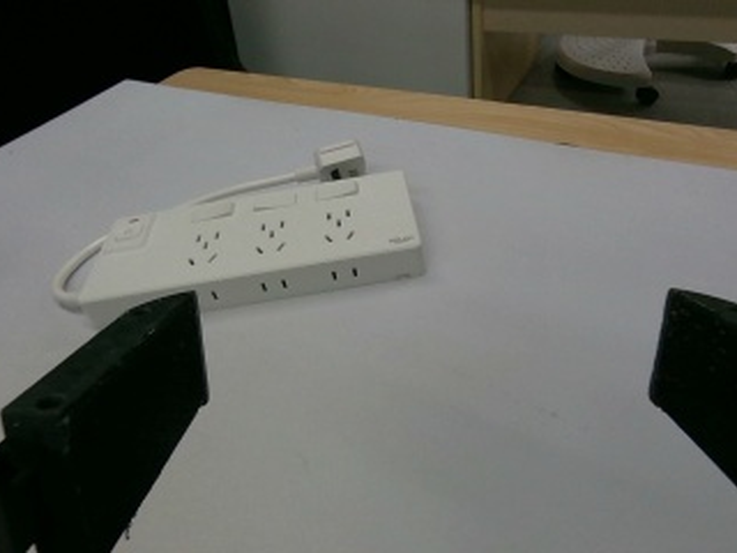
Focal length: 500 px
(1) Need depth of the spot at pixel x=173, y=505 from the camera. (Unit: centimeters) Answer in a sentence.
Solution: The depth of the spot at pixel x=173, y=505 is 22.8 centimeters.
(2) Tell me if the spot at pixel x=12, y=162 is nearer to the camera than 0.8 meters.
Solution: Yes.
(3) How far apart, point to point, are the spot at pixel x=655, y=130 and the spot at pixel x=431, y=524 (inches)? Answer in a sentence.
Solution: From the spot at pixel x=655, y=130 to the spot at pixel x=431, y=524 it is 15.3 inches.
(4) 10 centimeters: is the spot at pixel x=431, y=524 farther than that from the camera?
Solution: Yes.
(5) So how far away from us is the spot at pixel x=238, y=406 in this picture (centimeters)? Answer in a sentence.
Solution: Relative to the camera, the spot at pixel x=238, y=406 sits at a depth of 26.1 centimeters.
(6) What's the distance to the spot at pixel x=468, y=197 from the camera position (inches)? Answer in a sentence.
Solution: The z-distance from the camera to the spot at pixel x=468, y=197 is 14.2 inches.
